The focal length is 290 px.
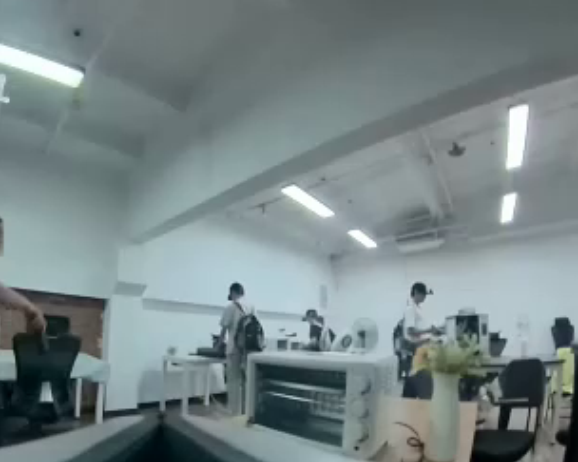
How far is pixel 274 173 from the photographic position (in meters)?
2.06

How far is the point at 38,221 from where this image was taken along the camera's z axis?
229.2 cm

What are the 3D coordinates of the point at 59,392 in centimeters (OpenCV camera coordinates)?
(-161.3, 121.6, 143.8)

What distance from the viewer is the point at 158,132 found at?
3019mm

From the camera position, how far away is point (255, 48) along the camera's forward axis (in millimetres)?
2333

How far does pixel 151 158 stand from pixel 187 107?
0.76 meters

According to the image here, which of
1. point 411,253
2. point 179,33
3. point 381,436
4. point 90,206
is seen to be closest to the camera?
point 381,436

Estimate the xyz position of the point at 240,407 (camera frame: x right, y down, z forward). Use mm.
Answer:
(-418, 1959, 2852)

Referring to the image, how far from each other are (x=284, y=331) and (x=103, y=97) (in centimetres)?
488.3

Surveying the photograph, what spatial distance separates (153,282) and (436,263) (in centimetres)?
576.1

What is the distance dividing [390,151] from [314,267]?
3.38 meters

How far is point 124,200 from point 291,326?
4.11 m

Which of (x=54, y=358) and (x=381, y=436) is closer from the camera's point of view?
(x=381, y=436)

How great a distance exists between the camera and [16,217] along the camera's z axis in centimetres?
208.7

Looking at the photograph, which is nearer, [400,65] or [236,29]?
[400,65]

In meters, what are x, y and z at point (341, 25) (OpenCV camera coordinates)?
(0.438, -1.360, 1.872)

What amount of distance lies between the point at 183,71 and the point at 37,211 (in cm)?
217.0

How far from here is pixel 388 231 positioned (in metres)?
7.00

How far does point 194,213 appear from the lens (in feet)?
8.28

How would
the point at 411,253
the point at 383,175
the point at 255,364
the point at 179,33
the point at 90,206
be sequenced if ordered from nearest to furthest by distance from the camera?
1. the point at 255,364
2. the point at 179,33
3. the point at 90,206
4. the point at 383,175
5. the point at 411,253

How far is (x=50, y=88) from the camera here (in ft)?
6.64

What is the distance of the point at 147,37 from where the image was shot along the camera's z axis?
2.08 m

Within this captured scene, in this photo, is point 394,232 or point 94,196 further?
point 394,232
